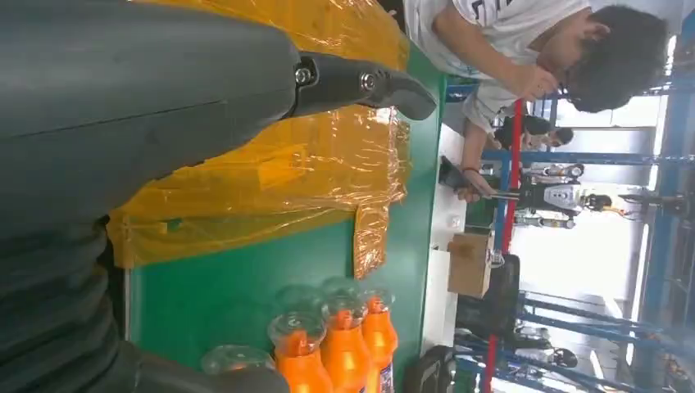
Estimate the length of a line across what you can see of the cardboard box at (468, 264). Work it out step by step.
Physical size: about 20.8 cm
Edge pixels: (467, 295), (471, 234)
Size in pixels = sqrt((471 - 467)^2 + (295 - 234)^2) = 61 px
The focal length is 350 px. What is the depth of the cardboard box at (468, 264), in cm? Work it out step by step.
Distance = focal length * physical size / size in pixels = 350 * 20.8 / 61 = 119.3 cm
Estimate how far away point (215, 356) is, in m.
0.303
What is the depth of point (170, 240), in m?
0.265
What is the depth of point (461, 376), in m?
2.447
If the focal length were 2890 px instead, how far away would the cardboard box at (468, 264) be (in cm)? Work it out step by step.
Distance = focal length * physical size / size in pixels = 2890 * 20.8 / 61 = 985.4 cm
